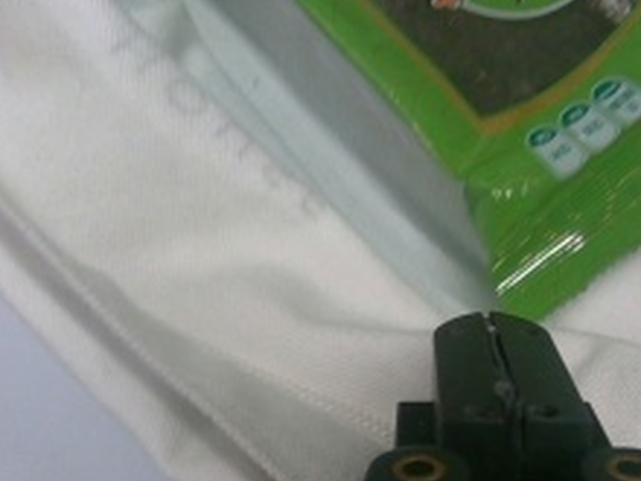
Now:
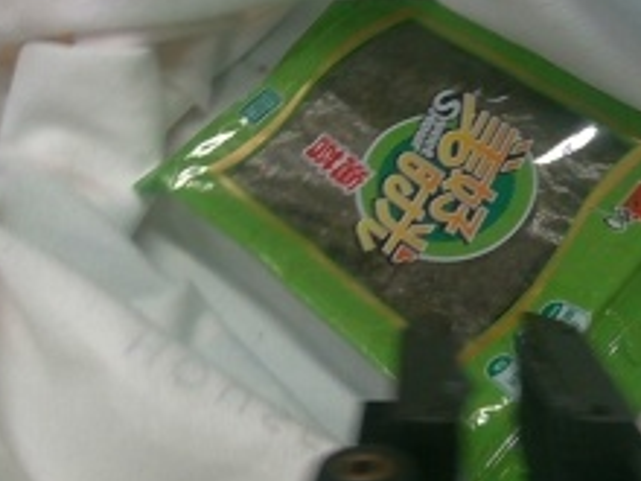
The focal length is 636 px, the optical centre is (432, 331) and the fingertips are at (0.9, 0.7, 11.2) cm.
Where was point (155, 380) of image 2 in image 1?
[145, 93]
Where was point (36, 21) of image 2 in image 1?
out of view
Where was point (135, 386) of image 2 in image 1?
[120, 92]
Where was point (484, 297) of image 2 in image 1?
[532, 63]
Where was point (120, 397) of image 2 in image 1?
[100, 102]
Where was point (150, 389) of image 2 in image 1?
[137, 101]
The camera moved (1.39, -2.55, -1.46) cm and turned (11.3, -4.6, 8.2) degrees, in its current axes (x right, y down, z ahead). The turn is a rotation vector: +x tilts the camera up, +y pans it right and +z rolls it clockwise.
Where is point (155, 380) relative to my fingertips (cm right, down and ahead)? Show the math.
In image 1: (145, 93)
Lens distortion: small
Without the rotation = (145, 93) rotated by (-11.3, 4.6, -8.2) degrees = (196, 268)
Shift in y = 268 - 380 = -112 px
Pixels from centre = 268 - 331 = -63 px
Depth = (focal length × move down - pixels from centre × move ahead) / shift = (636 × (-2.55) - (-63) × (-1.46)) / (-112) = (-1621.8 - 91.98) / (-112) = -1713.78 / (-112) = 15.3 cm
Right of the camera = (x - centre x) × depth / focal length = (155 - 432) × 15.3 / 636 = -6.7 cm
Down from the camera = (y - centre y) × depth / focal length = (380 - 331) × 15.3 / 636 = 1.2 cm
From the fingertips = (right, down, depth) - fingertips = (-6.7, 1.2, 15.3) - (0.9, 0.7, 11.2) = (-7.6, 0.5, 4.1) cm
Between the fingers? no
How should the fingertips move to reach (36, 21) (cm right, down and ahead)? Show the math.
In image 1: out of view, so can't triangulate
Depth ≈ 19.1 cm
Right of the camera ≈ -12.1 cm
Down from the camera ≈ -9.4 cm
From the fingertips = (right, down, depth) - fingertips = (-12.1, -9.4, 19.1) - (0.9, 0.7, 11.2) = (-13.0, -10.1, 7.9) cm
Between the fingers? no
